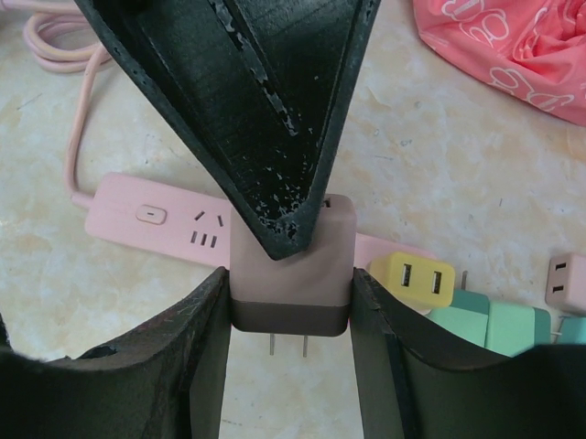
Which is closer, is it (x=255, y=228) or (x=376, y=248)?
(x=255, y=228)

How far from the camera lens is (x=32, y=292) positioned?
260 millimetres

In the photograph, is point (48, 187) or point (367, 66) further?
point (367, 66)

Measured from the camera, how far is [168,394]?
0.071 meters

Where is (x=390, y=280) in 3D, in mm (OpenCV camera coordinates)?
(53, 33, 214)

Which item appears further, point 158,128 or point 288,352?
point 158,128

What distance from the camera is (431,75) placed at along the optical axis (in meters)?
0.340

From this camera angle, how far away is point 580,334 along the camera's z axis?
10.63 inches

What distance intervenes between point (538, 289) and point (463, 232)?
73mm

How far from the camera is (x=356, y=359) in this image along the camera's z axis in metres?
0.128

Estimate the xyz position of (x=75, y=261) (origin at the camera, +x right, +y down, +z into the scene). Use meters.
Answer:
(-0.145, 0.028, 0.268)

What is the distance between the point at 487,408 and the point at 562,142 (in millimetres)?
372

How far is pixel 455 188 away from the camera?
31.4 cm

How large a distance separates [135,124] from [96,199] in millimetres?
74

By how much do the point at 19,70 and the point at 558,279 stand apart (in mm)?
433

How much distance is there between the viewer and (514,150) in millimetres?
330

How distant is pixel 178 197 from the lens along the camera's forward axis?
25.7cm

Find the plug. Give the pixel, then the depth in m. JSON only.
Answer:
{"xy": [291, 274], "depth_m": 0.125}
